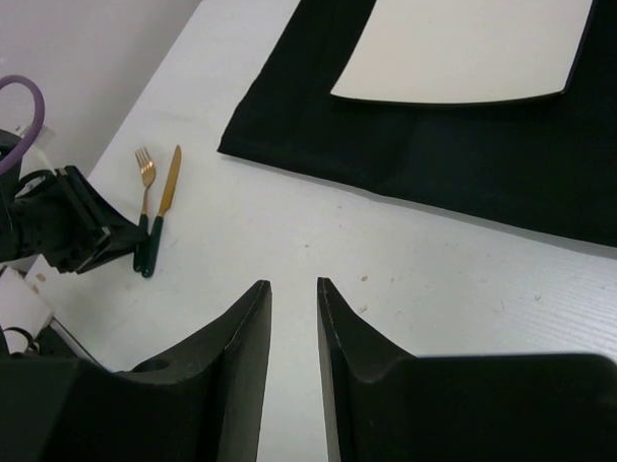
* **which farther point [332, 229] or point [206, 5]:** Point [206, 5]
* **est. distance point [418, 213] to point [206, 5]:** 59.1 centimeters
* **point [43, 86] or point [43, 224] farther away:** Point [43, 86]
* **which farther point [194, 290] or point [418, 213]:** Point [194, 290]
* **point [18, 342] z-depth:** 54.0 centimeters
